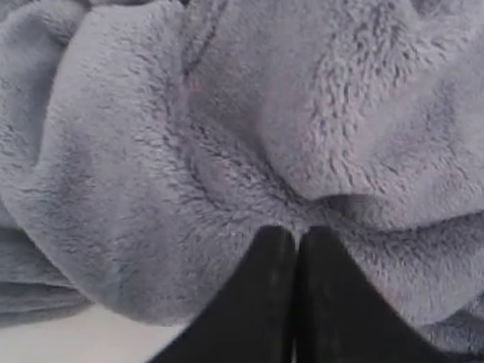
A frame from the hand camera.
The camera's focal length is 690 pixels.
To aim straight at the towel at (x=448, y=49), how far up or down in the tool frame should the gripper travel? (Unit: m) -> up: 0.037 m
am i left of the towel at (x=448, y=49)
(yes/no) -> yes
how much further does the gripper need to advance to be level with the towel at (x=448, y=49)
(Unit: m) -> roughly 0.040 m
